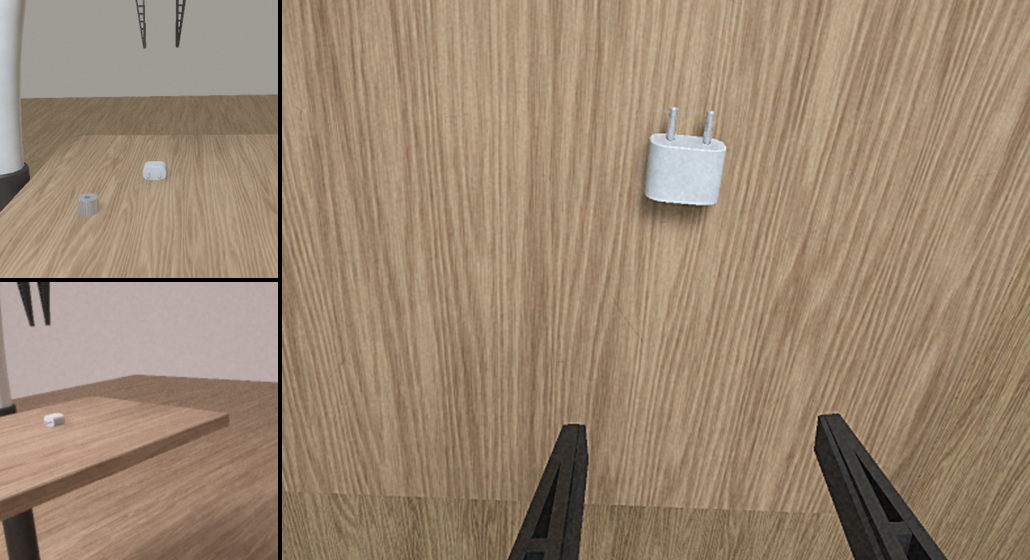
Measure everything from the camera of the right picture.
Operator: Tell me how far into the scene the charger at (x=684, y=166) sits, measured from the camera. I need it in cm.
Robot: 29.6
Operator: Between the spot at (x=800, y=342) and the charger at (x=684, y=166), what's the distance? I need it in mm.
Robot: 154
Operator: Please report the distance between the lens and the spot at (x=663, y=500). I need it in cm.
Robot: 45.2
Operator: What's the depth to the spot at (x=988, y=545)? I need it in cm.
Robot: 163.6
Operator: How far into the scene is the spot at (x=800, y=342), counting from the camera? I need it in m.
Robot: 0.383
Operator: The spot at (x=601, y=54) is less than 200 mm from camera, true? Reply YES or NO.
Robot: NO
